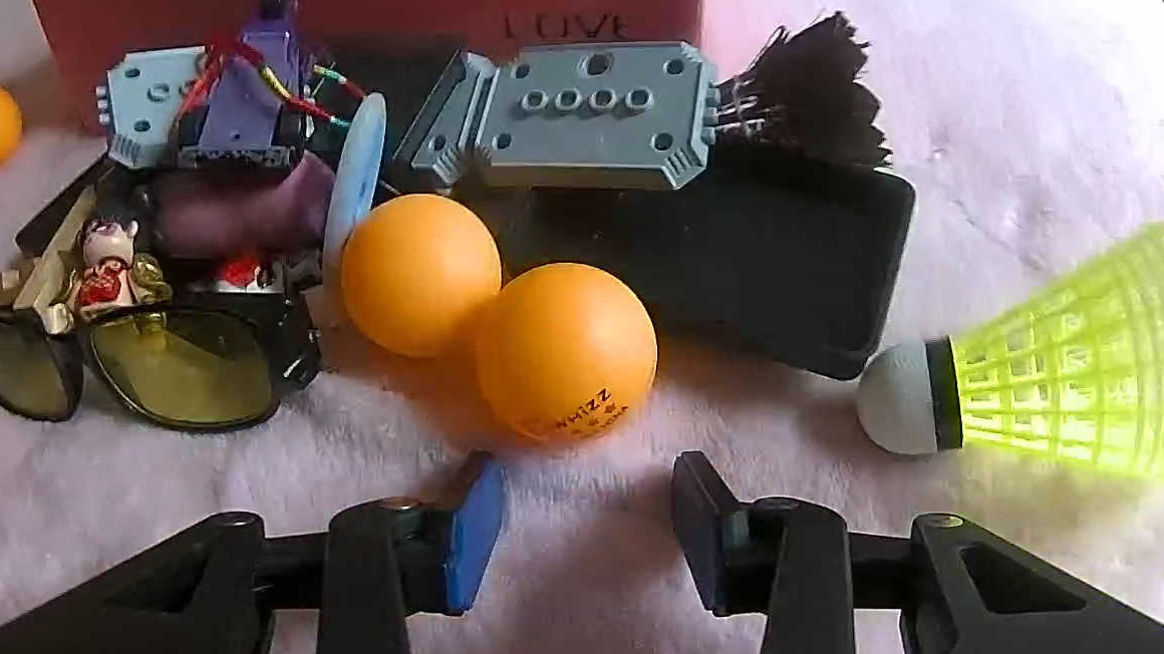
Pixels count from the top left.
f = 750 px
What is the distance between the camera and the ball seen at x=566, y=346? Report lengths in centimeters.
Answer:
Approximately 14.5 centimeters
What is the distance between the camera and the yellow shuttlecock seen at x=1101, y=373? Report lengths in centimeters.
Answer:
Approximately 12.5 centimeters
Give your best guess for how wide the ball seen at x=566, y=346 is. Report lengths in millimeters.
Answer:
Approximately 37 millimeters
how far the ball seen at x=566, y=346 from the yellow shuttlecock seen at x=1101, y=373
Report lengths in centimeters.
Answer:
Approximately 11.0 centimeters
